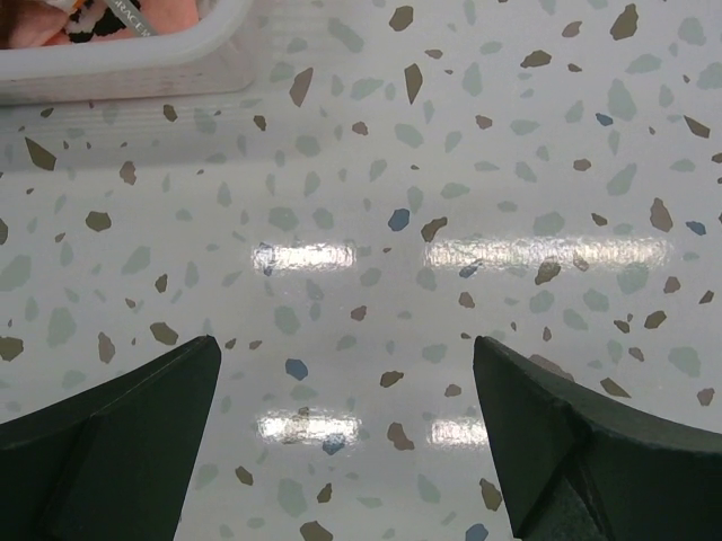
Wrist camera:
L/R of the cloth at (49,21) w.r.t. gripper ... Left
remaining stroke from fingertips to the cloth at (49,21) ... 24.2 centimeters
